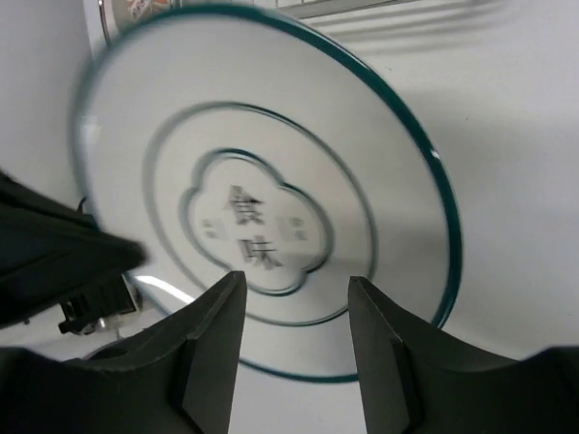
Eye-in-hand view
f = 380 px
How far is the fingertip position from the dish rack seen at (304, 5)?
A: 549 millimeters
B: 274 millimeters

B

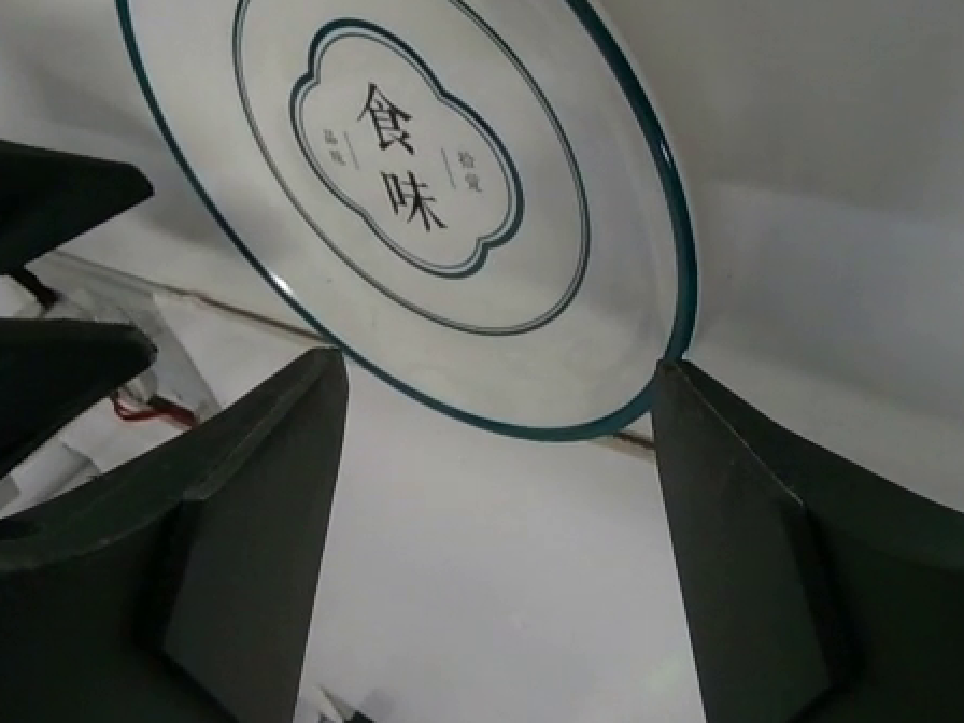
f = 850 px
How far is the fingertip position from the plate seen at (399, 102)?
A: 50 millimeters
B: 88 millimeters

B

